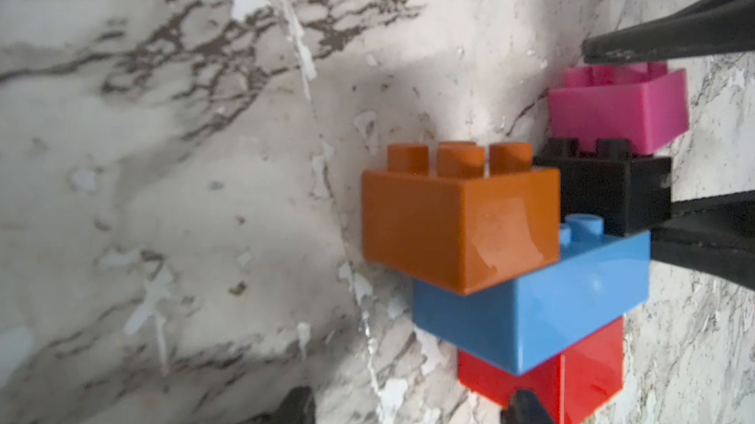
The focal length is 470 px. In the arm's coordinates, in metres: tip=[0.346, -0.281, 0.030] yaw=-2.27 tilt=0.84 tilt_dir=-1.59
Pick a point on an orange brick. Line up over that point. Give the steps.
Orange brick: at (461, 229)
Going straight down, the gripper lands at: (358, 377)
Gap right in the image ≈ 0.000 m
Gap up in the image ≈ 0.035 m
Image right, in the arm's axes = (cos(yaw), sin(yaw)) = (cos(-2.27), sin(-2.27)) = (-0.644, -0.765)
Image up, in the arm's axes = (-sin(yaw), cos(yaw)) = (0.765, -0.644)
Move = gap right · image right + gap up · image up = 0.000 · (-0.644, -0.765) + 0.035 · (0.765, -0.644) = (0.027, -0.023) m
Goal = tip + move = (0.346, -0.281) + (0.027, -0.023) = (0.373, -0.304) m
Distance to move = √(0.027² + (-0.023)²) = 0.035 m
Lined up already (within 0.02 m)? 0.035 ≥ 0.02, so no
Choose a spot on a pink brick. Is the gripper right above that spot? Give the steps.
Pink brick: at (628, 99)
Going straight down, the gripper lands at: (358, 377)
Gap right in the image ≈ 0.064 m
Gap up in the image ≈ 0.062 m
Image right, in the arm's axes = (cos(yaw), sin(yaw)) = (cos(-2.27), sin(-2.27)) = (-0.644, -0.765)
Image up, in the arm's axes = (-sin(yaw), cos(yaw)) = (0.765, -0.644)
Move = gap right · image right + gap up · image up = 0.064 · (-0.644, -0.765) + 0.062 · (0.765, -0.644) = (0.006, -0.089) m
Goal = tip + move = (0.346, -0.281) + (0.006, -0.089) = (0.352, -0.370) m
Distance to move = √(0.006² + (-0.089)²) = 0.089 m
Lined up (within 0.02 m)? 0.089 ≥ 0.02, so no
